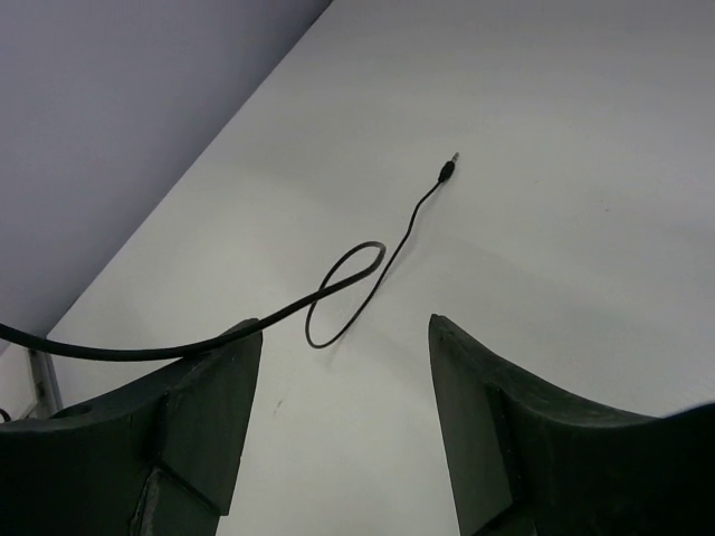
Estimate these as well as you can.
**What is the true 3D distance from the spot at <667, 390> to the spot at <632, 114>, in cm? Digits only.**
19

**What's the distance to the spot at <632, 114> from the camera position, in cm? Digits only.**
29

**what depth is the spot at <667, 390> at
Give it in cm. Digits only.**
21

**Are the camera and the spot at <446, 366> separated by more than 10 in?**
No

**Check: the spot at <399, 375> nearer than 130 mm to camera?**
No

